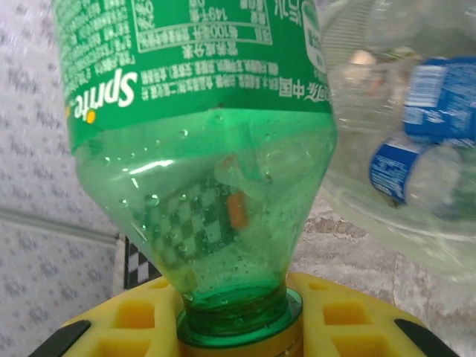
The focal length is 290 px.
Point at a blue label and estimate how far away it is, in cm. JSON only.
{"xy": [440, 104], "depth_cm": 19.9}
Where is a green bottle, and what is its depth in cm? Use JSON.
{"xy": [198, 113], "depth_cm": 5.5}
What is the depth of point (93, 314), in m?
0.067
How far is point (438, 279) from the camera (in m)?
0.380
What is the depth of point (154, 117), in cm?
5.4
